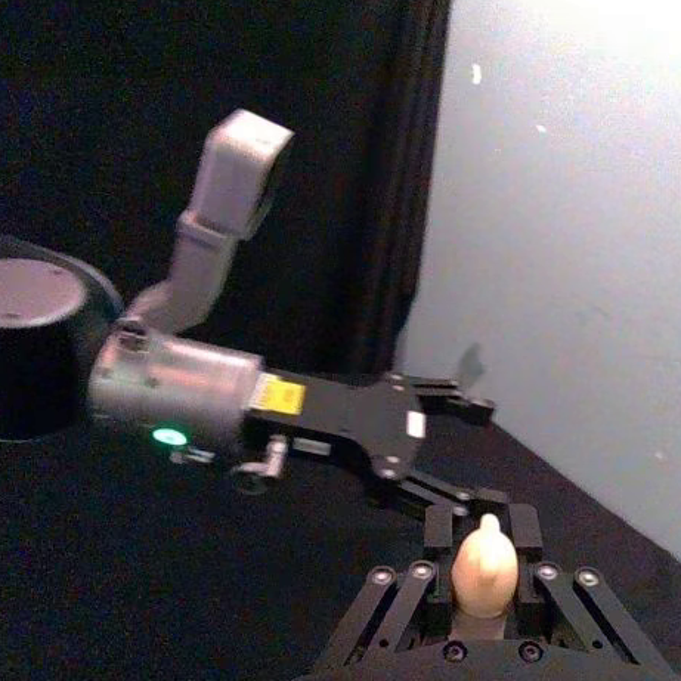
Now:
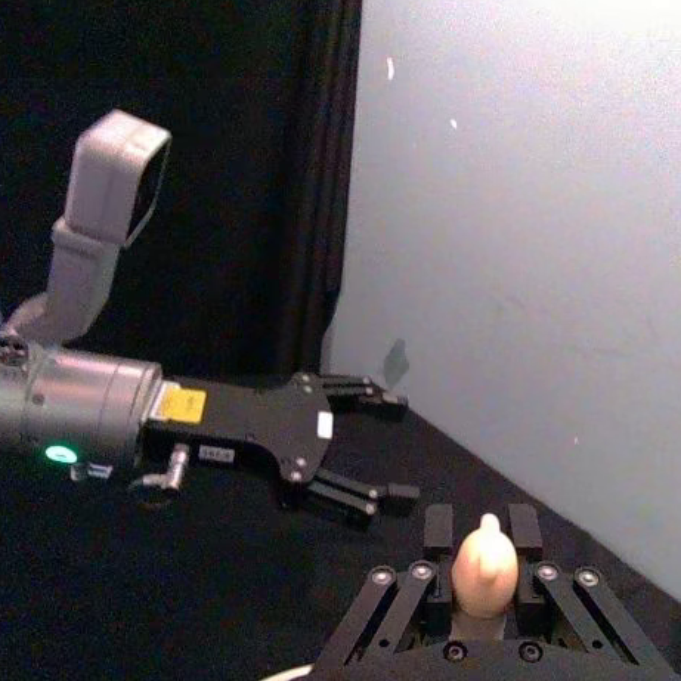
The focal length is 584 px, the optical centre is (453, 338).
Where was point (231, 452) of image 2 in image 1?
[326, 446]
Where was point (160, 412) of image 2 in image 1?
[261, 403]
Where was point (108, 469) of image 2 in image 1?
[209, 454]
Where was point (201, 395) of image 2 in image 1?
[299, 388]
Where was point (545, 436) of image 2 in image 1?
[626, 448]
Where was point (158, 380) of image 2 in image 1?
[260, 371]
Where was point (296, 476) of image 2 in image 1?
[387, 473]
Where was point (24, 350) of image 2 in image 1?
[144, 336]
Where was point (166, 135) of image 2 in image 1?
[288, 134]
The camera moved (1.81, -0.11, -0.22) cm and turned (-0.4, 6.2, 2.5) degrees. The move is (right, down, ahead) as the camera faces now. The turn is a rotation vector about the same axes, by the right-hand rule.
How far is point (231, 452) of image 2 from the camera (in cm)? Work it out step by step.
Same point in image 1: (326, 446)
Lens distortion: small
Corrected for the turn = (326, 446) rotated by (0.4, -6.2, -2.5) degrees = (263, 452)
Disparity in x = 263 − 231 = 32 px
Pixels from centre = 263 − 453 = -190 px
Depth = (focal length × move right − pixels from centre × move ahead) ÷ disparity = (584 × 1.81 − (-190) × (-0.22)) ÷ 32 = (1057.04 − 41.8) ÷ 32 = 1015.24 ÷ 32 = 31.7 cm
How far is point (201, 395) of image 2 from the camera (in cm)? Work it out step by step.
Same point in image 1: (299, 388)
Lens distortion: small
Corrected for the turn = (299, 388) rotated by (0.4, -6.2, -2.5) degrees = (232, 394)
Disparity in x = 232 − 201 = 31 px
Pixels from centre = 232 − 453 = -221 px
Depth = (focal length × move right − pixels from centre × move ahead) ÷ disparity = (584 × 1.81 − (-221) × (-0.22)) ÷ 31 = (1057.04 − 48.62) ÷ 31 = 1008.42 ÷ 31 = 32.5 cm
